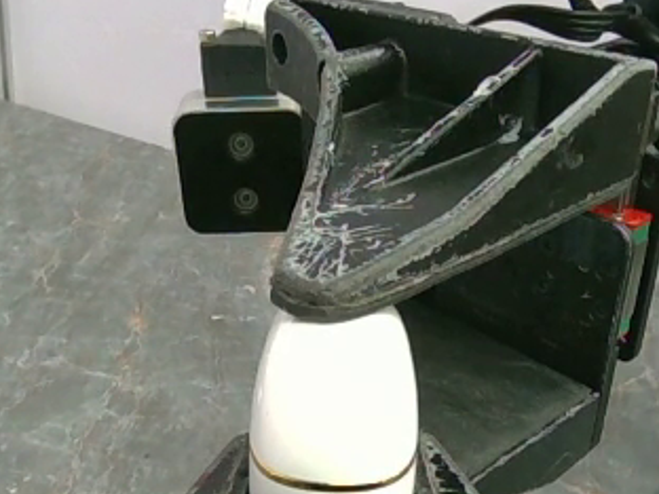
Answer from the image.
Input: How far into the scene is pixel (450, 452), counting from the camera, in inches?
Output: 6.3
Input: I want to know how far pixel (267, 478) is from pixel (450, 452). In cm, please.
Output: 6.3
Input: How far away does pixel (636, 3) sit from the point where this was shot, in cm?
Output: 22.5
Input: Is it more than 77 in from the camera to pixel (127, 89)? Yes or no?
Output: no
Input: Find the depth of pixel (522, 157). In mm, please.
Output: 137
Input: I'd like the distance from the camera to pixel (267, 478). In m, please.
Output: 0.105
